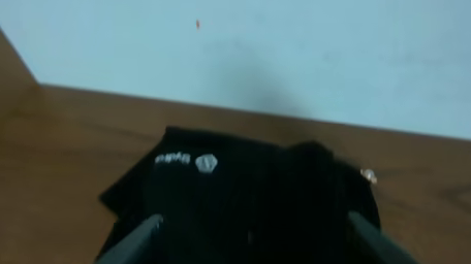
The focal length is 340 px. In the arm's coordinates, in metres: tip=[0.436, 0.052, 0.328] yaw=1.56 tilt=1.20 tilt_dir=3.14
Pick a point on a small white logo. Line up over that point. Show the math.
Small white logo: at (208, 163)
Where the gripper would land: below the picture
Error right in the picture ≈ -0.050 m
Error up in the picture ≈ 0.176 m
Picture right, in the arm's axes = (cos(yaw), sin(yaw)) = (cos(1.56), sin(1.56)) = (0.011, 1.000)
Picture up, in the arm's axes = (-sin(yaw), cos(yaw)) = (-1.000, 0.011)
Move = error right × picture right + error up × picture up = -0.050 × (0.011, 1.000) + 0.176 × (-1.000, 0.011) = (-0.177, -0.048) m
Goal = tip + move = (0.436, 0.052) + (-0.177, -0.048) = (0.259, 0.004) m
Length of the move = √((-0.177)² + (-0.048)²) = 0.183 m
Lined up to begin with (within 0.02 m)? 0.183 ≥ 0.02, so no
